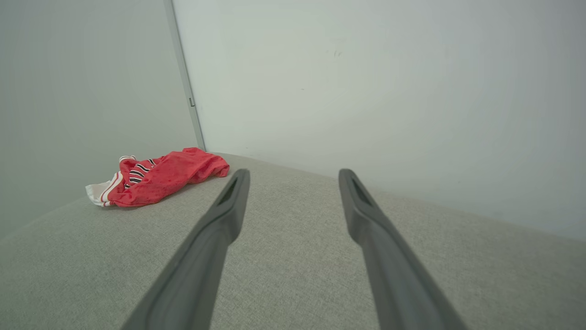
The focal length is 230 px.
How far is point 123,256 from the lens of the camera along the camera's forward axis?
11.44 inches

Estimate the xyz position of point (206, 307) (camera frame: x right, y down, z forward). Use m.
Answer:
(-0.024, 0.041, 0.063)

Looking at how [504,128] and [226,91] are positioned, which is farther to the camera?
[226,91]

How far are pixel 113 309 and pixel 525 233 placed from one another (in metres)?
0.536

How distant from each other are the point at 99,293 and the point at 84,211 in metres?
0.240

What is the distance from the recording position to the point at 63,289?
254 mm

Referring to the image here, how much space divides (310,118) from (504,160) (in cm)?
46.7

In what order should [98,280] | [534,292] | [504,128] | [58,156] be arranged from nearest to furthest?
[534,292] < [98,280] < [504,128] < [58,156]

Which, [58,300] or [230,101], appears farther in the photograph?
[230,101]

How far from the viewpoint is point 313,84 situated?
2.069 feet

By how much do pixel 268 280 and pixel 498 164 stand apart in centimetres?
52.2

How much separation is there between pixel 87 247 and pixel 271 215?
27.3 cm

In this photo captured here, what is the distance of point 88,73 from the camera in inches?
25.85

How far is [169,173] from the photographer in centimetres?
42.3

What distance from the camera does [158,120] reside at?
0.860 meters

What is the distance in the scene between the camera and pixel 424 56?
46.4 centimetres

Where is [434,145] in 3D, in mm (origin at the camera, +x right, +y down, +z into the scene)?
(331, -39, 511)

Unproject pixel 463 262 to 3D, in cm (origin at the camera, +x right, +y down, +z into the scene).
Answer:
(20.1, 11.7, 25.2)

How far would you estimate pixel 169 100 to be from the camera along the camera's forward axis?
0.880 metres

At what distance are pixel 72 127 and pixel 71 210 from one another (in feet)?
1.275

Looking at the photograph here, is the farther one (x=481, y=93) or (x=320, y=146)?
(x=320, y=146)

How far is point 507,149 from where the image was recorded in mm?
437

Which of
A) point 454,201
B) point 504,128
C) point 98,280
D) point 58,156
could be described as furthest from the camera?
point 58,156
